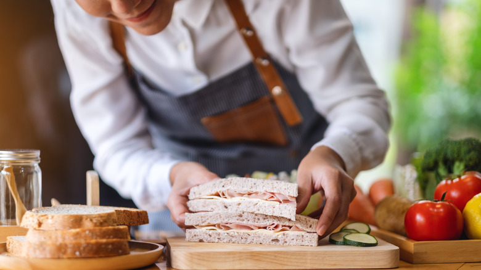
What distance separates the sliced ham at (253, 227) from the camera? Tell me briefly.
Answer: 72.7 centimetres from the camera.
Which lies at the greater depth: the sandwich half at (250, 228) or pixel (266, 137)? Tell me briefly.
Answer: Pixel (266, 137) lies farther out.
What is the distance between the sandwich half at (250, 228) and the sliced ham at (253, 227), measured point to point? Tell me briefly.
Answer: The distance is about 0.3 centimetres.
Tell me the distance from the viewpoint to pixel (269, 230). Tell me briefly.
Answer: Somewhere near 72.4 centimetres.
